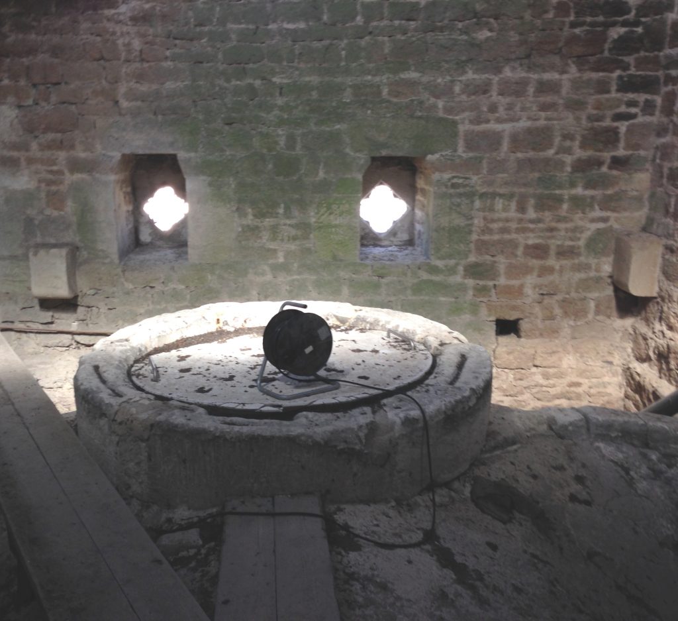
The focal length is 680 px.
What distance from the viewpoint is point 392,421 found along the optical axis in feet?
8.98

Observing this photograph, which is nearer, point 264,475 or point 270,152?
point 264,475

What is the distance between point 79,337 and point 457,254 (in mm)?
3150

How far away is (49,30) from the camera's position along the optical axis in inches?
200

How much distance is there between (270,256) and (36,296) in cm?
189

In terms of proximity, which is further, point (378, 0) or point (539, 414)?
point (378, 0)

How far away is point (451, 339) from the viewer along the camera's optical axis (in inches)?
149

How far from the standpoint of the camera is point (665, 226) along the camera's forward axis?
5.02 m

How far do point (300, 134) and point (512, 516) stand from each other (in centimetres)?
338

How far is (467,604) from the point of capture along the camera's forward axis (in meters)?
2.30

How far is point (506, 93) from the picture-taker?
507cm

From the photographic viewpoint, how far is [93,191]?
5.29 m

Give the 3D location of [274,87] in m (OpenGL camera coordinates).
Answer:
(-0.49, 1.69, -5.12)

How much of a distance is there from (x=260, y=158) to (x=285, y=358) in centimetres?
262

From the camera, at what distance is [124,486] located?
2768mm

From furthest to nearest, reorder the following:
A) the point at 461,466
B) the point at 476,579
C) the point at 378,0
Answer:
the point at 378,0, the point at 461,466, the point at 476,579

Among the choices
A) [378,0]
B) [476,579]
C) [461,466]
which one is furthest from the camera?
[378,0]

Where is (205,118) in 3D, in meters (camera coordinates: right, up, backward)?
(-1.02, 1.47, -5.18)

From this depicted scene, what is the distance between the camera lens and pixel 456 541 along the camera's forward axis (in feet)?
8.68

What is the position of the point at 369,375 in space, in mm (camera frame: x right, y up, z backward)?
(148, -313, -3262)

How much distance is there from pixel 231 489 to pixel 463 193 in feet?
10.9

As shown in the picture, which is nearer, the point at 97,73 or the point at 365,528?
the point at 365,528

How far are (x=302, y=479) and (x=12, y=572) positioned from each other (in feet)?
3.44
